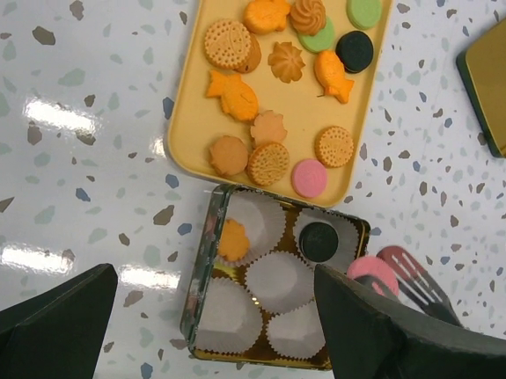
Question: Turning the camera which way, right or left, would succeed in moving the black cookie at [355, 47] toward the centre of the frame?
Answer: Right.

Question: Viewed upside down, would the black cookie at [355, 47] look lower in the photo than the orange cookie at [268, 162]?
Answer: Yes.

